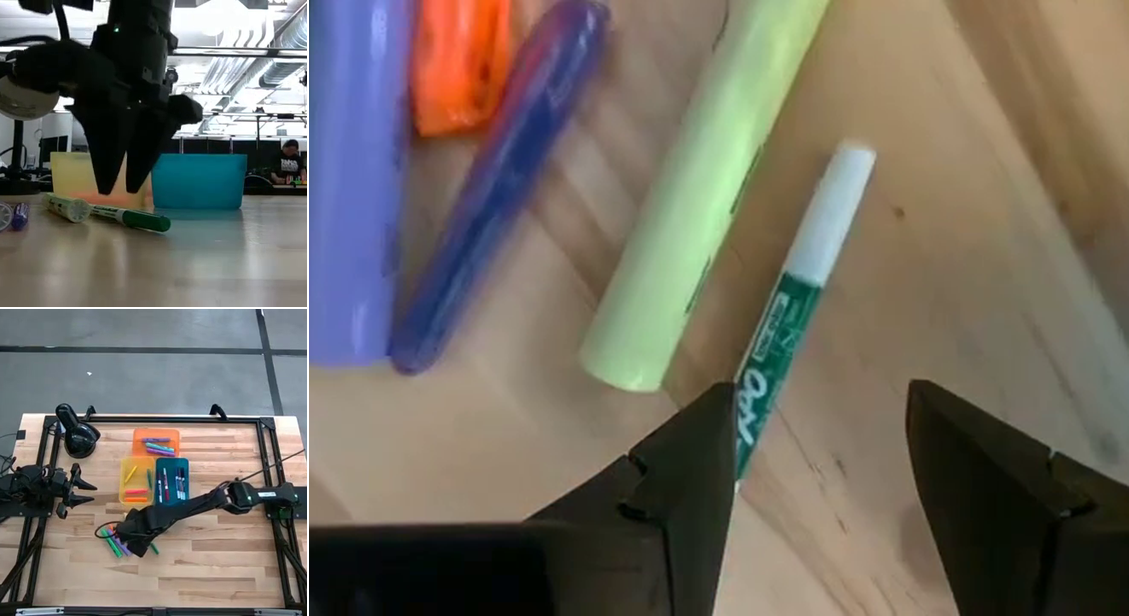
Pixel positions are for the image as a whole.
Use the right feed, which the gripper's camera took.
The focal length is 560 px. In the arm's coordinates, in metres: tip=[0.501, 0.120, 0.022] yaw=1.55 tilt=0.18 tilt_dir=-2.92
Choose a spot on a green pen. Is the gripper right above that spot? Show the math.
Green pen: at (791, 334)
Spot straight below the gripper: (815, 372)
Error right in the picture: about -0.005 m
Error up in the picture: about 0.011 m
Picture right, in the arm's axes = (cos(yaw), sin(yaw)) = (cos(1.55), sin(1.55)) = (0.021, 1.000)
Picture up, in the arm's axes = (-sin(yaw), cos(yaw)) = (-1.000, 0.021)
Move = error right * picture right + error up * picture up = -0.005 * (0.021, 1.000) + 0.011 * (-1.000, 0.021) = (-0.011, -0.005) m
Target = tip + move = (0.501, 0.120) + (-0.011, -0.005) = (0.490, 0.115) m
Distance to move = sqrt((-0.011)^2 + (-0.005)^2) = 0.012 m
Lined up (within 0.02 m)? 0.012 < 0.02, so yes
